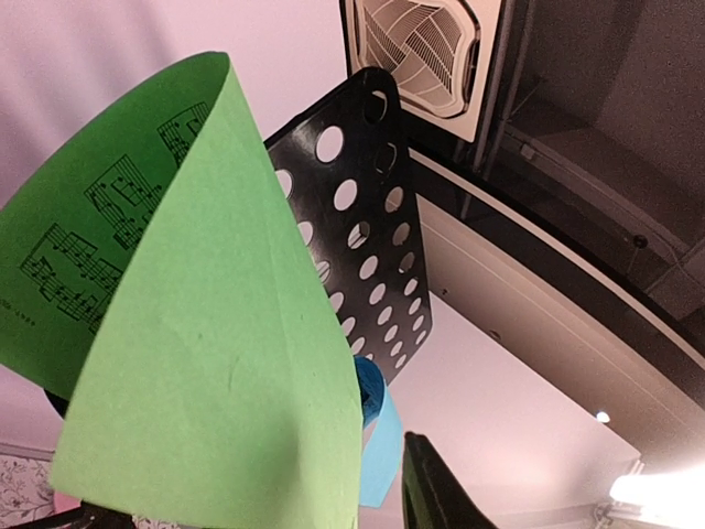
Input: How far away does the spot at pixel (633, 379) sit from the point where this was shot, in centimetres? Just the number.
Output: 211.7
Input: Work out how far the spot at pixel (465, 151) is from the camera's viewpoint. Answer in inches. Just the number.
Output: 83.4
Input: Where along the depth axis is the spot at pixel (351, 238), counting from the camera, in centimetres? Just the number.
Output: 27.3
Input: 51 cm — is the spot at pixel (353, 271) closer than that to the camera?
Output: Yep
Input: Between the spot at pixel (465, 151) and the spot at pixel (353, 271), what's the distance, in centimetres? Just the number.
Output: 205.7
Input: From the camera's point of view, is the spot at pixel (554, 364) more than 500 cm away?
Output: Nope
